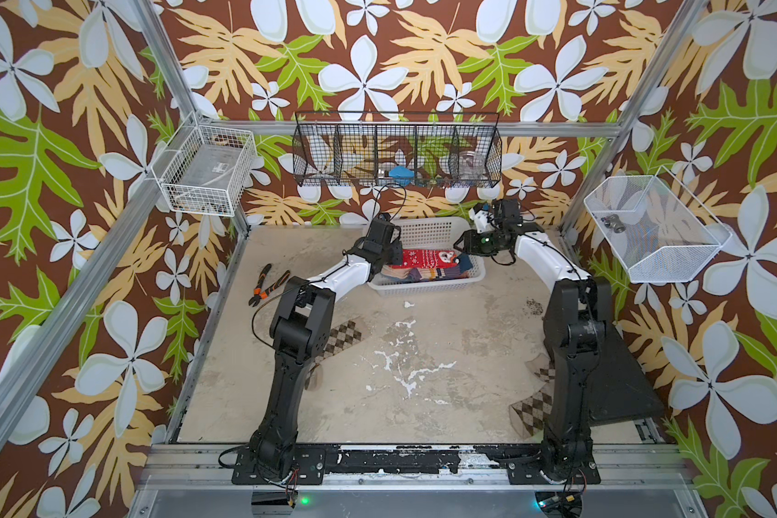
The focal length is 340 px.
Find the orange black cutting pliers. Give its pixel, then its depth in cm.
(285, 275), 107.4 cm
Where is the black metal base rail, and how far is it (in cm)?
(311, 466), 75.1 cm
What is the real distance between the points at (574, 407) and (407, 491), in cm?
39.1
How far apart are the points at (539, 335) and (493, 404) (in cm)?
24.8
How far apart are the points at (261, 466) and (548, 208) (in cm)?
115.5
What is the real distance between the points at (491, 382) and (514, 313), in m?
0.232
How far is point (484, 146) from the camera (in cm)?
97.0
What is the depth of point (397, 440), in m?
0.795
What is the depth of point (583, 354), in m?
0.600
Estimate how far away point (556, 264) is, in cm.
64.1
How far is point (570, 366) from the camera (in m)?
0.604
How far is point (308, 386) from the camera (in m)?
0.867
